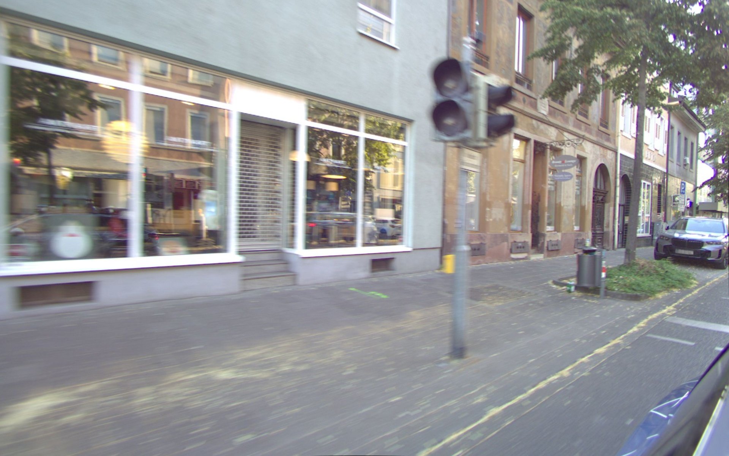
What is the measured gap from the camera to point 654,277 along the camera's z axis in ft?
26.8

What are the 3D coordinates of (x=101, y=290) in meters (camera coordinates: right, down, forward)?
(-3.22, 0.81, 4.70)

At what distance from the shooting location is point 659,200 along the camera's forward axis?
73.7ft

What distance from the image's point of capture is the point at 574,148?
14.2 meters

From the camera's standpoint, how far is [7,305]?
4155mm

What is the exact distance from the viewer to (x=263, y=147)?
22.2 feet

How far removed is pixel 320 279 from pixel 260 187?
6.35 feet

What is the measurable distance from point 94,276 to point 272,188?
3.68m

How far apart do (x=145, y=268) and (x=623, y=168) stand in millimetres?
20378

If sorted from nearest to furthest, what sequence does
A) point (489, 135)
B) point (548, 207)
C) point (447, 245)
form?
point (489, 135)
point (447, 245)
point (548, 207)

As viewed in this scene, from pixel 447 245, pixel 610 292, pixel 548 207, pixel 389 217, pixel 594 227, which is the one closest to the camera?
pixel 610 292

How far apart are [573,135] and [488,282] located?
9288 millimetres

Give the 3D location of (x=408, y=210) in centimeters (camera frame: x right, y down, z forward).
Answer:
(111, -29, 850)

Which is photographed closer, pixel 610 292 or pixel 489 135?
pixel 489 135

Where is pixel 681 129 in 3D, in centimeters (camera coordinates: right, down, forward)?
(2211, -625, 2590)

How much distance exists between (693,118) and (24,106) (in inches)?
1468

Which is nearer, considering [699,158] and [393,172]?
[393,172]

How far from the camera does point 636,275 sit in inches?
303

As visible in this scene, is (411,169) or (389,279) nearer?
(389,279)

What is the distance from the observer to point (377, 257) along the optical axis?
7.72 metres

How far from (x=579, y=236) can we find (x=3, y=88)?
16.5m

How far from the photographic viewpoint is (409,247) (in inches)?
327

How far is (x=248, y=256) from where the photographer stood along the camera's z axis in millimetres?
6635
